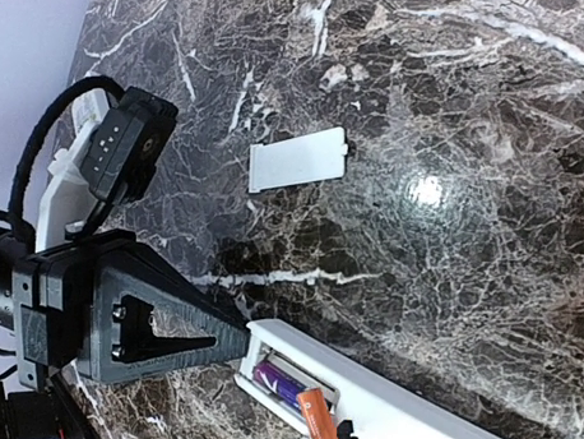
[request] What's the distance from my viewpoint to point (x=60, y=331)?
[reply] Around 0.176 m
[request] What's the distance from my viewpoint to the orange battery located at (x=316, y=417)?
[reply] Around 0.154 m
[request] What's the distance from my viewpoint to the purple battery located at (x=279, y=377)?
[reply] Around 0.186 m
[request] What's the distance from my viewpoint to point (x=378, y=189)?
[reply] Around 0.184 m
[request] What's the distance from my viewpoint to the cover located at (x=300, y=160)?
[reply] Around 0.216 m
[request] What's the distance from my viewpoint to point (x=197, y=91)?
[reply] Around 0.290 m
